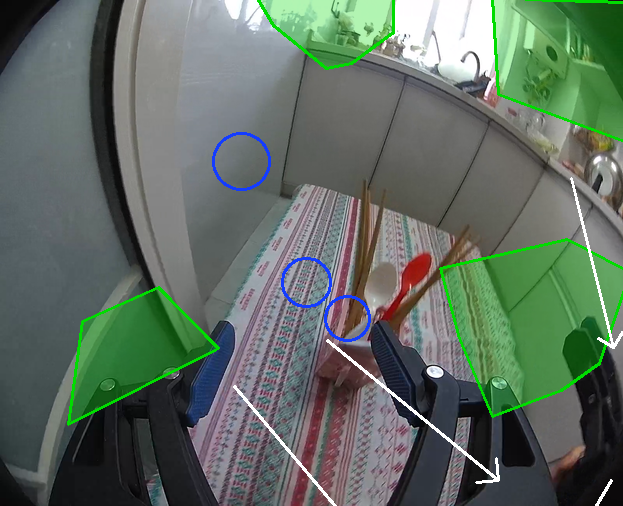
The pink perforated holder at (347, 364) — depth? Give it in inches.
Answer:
In camera coordinates, the pink perforated holder at (347, 364) has a depth of 9.7 inches.
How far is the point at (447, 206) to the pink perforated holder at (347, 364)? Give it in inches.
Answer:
In the real scene, the point at (447, 206) and the pink perforated holder at (347, 364) are separated by 41.1 inches, point to point.
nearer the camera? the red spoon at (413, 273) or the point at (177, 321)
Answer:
Out of the red spoon at (413, 273) and the point at (177, 321), closest to the camera is the red spoon at (413, 273).
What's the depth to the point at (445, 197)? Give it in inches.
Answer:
From the lens, the point at (445, 197) is about 37.5 inches away.
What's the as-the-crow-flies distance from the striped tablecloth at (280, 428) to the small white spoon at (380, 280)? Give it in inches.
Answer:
The striped tablecloth at (280, 428) and the small white spoon at (380, 280) are 8.5 inches apart.
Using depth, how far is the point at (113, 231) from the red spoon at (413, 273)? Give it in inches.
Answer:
The point at (113, 231) and the red spoon at (413, 273) are 12.0 inches apart.
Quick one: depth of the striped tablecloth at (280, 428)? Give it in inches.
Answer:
Relative to the camera, the striped tablecloth at (280, 428) sits at a depth of 9.5 inches.
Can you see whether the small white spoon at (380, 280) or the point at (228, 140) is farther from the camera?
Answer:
Out of the small white spoon at (380, 280) and the point at (228, 140), the one further from the camera is the point at (228, 140).
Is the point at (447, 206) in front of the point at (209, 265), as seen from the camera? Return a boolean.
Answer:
False
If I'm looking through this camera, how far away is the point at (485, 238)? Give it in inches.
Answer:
The camera is separated from the point at (485, 238) by 39.8 inches.
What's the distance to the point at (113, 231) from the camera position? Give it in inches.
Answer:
The distance between the lens and the point at (113, 231) is 6.3 inches.
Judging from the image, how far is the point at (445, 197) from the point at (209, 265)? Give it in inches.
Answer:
The point at (445, 197) and the point at (209, 265) sit about 40.6 inches from each other.
